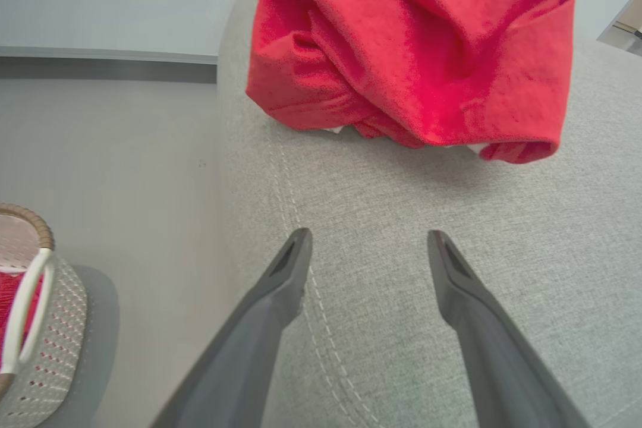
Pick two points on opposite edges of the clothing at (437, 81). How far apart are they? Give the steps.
Physical size ≈ 16.3 cm
Opposite edges: (248, 81), (569, 81)
Size in pixels = 569 - 248 = 321 px
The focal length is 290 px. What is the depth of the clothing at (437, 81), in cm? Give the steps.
Distance from the camera = focal length · physical size / size in pixels = 290 · 16.3 / 321 = 14.7 cm
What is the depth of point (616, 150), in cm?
23.9
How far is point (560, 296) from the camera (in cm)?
14.6
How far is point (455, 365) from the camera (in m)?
0.125
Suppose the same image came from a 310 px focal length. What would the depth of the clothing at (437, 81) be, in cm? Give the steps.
Distance from the camera = focal length · physical size / size in pixels = 310 · 16.3 / 321 = 15.7 cm
